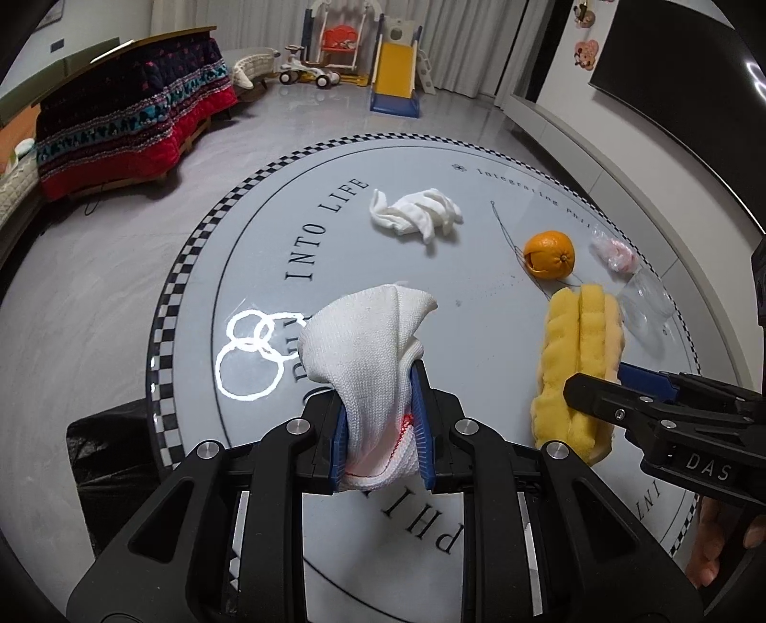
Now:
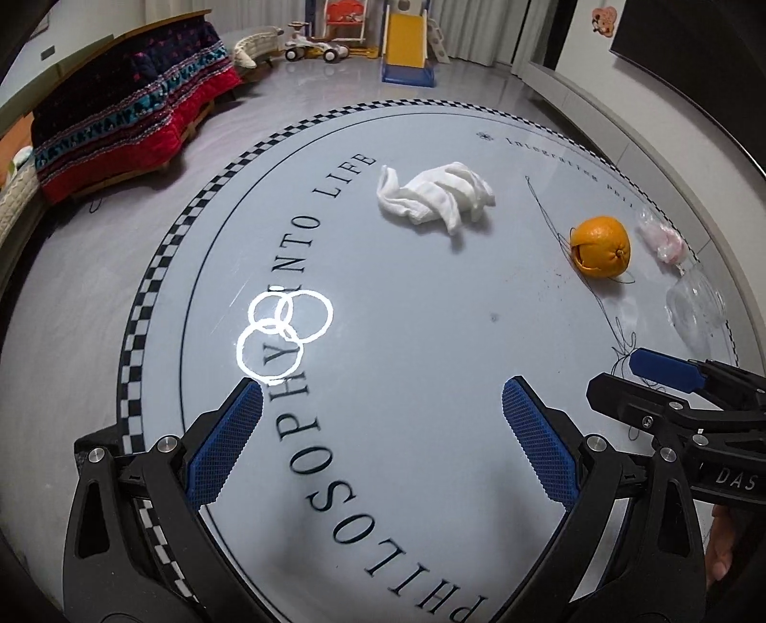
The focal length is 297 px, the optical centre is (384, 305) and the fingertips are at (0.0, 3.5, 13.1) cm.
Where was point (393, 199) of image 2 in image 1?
[382, 215]
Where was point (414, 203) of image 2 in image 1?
[398, 218]
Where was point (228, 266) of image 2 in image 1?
[251, 260]
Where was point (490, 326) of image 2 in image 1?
[455, 310]
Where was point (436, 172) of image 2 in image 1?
[416, 196]
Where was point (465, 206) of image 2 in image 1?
[438, 223]
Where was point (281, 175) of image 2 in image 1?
[291, 192]
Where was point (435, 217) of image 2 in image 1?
[414, 230]
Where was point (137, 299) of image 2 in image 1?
[162, 299]
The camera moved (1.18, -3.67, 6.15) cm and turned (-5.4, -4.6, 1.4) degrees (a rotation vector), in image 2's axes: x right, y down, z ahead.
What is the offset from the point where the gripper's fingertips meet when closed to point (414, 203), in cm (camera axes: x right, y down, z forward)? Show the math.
Match in image 1: (398, 218)
Lens distortion: too large to triangulate
Estimated depth ≈ 22.6 cm
Right of the camera ≈ 2.3 cm
Down from the camera ≈ -8.1 cm
Offset = (right, down, depth) - fingertips = (2.3, -8.1, 22.6) - (0.0, 3.5, 13.1) = (2.3, -11.6, 9.5) cm
Between the fingers? no
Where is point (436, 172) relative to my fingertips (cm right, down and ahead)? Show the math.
Match in image 1: (416, 196)
Lens distortion: too large to triangulate
Estimated depth ≈ 23.8 cm
Right of the camera ≈ 4.5 cm
Down from the camera ≈ -11.5 cm
Offset = (right, down, depth) - fingertips = (4.5, -11.5, 23.8) - (0.0, 3.5, 13.1) = (4.5, -15.0, 10.7) cm
Between the fingers? no
